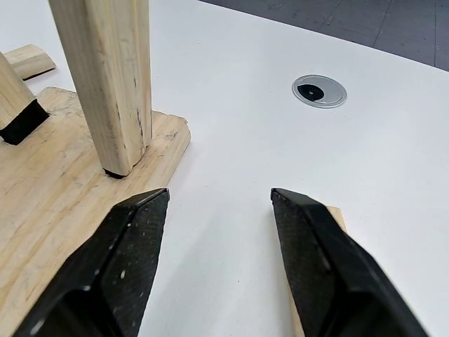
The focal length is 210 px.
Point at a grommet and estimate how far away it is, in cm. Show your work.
Pixel: (319, 92)
Endpoints: (293, 88), (346, 94)
Apparent size = sqrt((346 - 293)**2 + (94 - 88)**2) = 53 px
Physical size ~ 6.0 cm
Depth = focal length * physical size / apparent size = 210 * 6.0 / 53 = 23.8 cm
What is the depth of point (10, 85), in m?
0.147
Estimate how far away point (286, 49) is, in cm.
29.4
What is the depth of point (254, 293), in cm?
13.2
